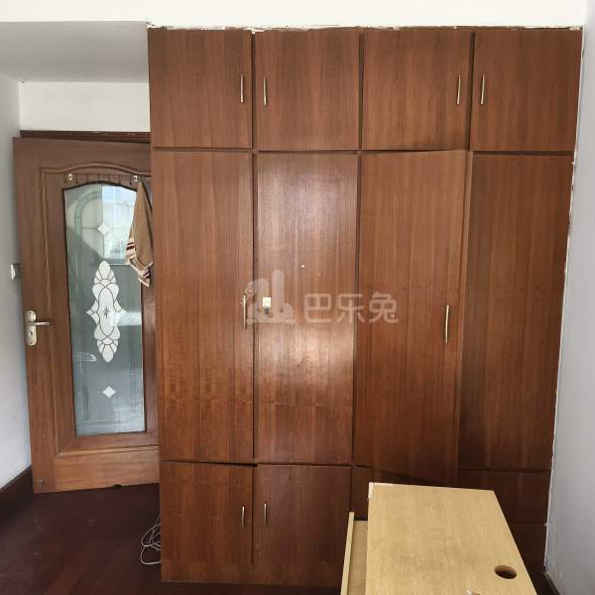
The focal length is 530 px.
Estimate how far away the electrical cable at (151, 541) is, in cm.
260.7
